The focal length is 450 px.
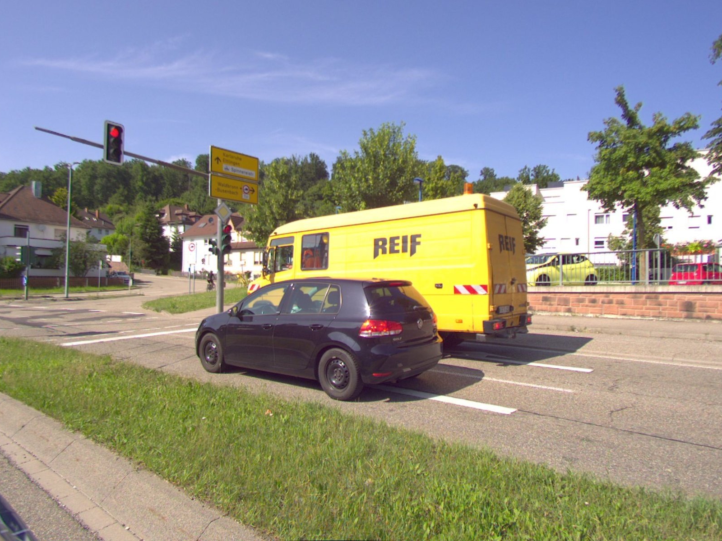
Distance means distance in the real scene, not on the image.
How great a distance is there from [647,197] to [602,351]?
24.4 feet

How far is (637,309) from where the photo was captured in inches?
520

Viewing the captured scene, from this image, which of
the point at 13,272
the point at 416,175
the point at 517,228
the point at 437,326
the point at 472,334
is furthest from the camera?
the point at 13,272

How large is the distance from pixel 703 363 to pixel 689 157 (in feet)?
33.0

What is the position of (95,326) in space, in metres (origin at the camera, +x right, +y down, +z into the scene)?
(-8.72, 1.80, 14.43)

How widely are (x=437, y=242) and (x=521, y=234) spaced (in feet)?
6.41

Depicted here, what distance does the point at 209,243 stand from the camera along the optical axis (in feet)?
228

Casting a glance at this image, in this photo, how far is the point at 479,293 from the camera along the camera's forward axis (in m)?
7.19

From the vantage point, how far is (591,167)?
15607 mm

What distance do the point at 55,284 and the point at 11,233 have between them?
25.4 ft

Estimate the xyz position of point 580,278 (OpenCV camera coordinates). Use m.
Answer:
(8.13, 0.31, 17.11)

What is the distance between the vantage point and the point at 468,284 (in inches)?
287

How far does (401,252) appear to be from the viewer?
806 cm

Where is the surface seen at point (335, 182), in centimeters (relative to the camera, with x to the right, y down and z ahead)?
(-126, -417, 2185)

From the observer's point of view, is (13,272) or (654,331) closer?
(654,331)

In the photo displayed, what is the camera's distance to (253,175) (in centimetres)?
1848

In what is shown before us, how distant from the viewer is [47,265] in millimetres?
45037

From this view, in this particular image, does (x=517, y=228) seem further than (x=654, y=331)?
No

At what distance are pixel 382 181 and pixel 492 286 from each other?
44.8 feet

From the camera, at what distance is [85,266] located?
48381 mm

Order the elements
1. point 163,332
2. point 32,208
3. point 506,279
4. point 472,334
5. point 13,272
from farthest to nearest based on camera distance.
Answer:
point 32,208 → point 13,272 → point 163,332 → point 472,334 → point 506,279

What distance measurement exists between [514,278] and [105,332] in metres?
11.3

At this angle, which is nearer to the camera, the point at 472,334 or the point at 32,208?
the point at 472,334
